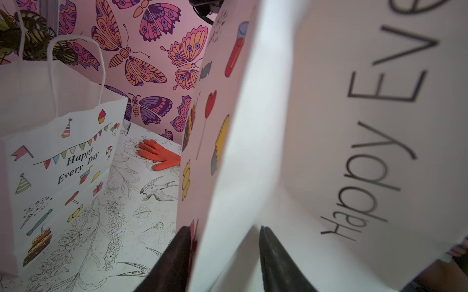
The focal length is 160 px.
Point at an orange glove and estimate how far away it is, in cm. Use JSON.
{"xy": [151, 150], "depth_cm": 62.6}
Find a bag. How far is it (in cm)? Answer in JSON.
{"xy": [57, 154], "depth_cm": 23.6}
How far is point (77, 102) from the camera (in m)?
0.33
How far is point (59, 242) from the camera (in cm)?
32.8
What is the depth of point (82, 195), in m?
0.35
